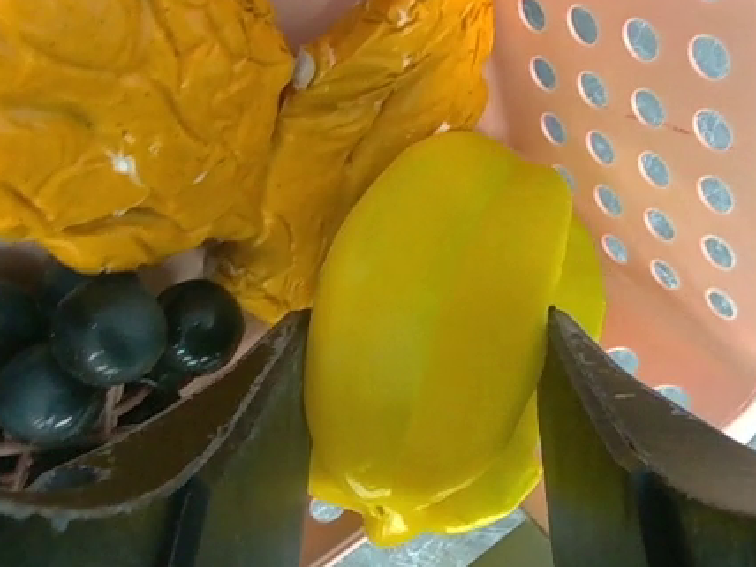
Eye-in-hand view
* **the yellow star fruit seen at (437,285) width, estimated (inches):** 1.5
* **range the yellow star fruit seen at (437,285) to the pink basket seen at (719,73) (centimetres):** 6.0
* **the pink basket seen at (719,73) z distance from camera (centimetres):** 12.9
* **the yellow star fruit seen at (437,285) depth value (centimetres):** 12.1
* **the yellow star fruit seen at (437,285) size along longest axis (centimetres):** 7.0
